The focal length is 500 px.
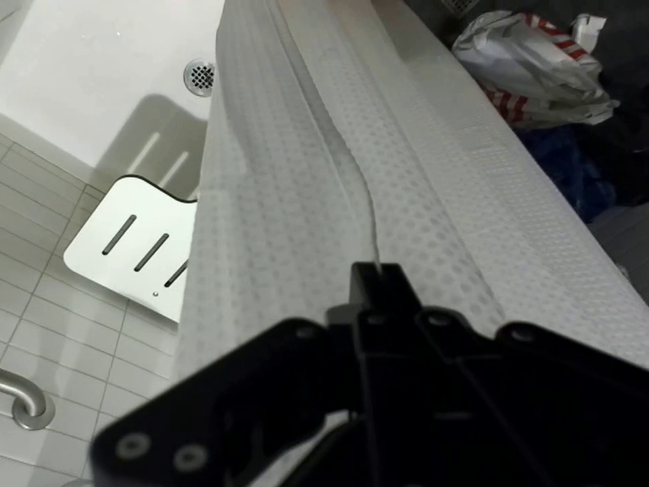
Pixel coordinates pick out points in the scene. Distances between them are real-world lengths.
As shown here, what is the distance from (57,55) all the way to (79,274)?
646 mm

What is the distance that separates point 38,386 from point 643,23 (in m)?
1.88

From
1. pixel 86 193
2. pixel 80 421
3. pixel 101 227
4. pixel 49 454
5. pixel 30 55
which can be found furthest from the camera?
pixel 86 193

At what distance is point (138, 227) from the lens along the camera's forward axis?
1.19 meters

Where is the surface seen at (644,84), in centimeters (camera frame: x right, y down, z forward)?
(102.4, -51.0, 167.2)

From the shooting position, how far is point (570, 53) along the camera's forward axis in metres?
1.37

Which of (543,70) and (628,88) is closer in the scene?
(543,70)

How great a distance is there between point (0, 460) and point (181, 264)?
576 millimetres

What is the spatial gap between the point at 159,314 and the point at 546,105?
122.0 cm

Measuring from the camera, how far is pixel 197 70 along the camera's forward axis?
1477mm

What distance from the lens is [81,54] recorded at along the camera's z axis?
1392 mm

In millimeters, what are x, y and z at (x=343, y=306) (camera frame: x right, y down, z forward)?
(5, 18, 146)

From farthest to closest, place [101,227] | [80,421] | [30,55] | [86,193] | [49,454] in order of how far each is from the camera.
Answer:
[86,193] → [30,55] → [101,227] → [80,421] → [49,454]

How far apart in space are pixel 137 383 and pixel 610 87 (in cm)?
168.3

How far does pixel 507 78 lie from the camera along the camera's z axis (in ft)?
4.73

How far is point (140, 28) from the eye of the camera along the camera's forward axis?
138.0 cm

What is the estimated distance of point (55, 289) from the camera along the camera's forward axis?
1.20m

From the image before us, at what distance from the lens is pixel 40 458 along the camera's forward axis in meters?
0.93

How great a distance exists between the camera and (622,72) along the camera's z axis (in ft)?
5.36

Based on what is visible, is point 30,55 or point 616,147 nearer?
point 30,55

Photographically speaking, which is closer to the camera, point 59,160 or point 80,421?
point 80,421

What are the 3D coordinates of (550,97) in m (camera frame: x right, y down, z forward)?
(0.596, -0.389, 1.362)

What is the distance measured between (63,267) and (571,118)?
1.38 meters
